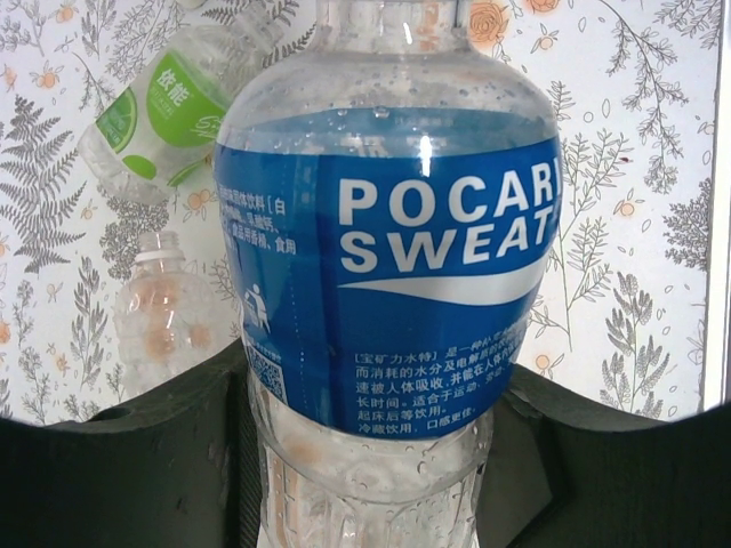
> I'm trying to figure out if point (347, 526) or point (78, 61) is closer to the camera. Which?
I'd say point (347, 526).
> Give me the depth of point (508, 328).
About 2.7 inches.
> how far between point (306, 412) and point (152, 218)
They're about 13.0 inches apart.
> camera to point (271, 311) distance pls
Close to 2.7 inches.
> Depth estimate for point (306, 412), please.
2.9 inches or so.
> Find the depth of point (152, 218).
Looks like 14.0 inches.
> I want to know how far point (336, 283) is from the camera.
Its depth is about 2.4 inches.
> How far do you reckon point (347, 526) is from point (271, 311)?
Around 1.9 inches, point to point.
